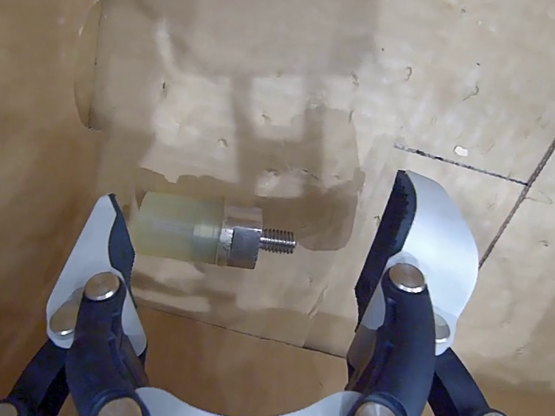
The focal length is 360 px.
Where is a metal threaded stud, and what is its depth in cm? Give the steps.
Location: (210, 231)
Edge pixels: (210, 264), (219, 201)
Size in the image = sqrt((219 - 210)^2 + (264 - 201)^2) = 64 px
Actual size: about 2.5 cm
Depth = focal length * actual size / size in the image = 360 * 2.5 / 64 = 14.1 cm
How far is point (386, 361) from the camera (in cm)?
6.9
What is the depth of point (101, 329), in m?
0.077
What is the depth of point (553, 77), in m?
0.125
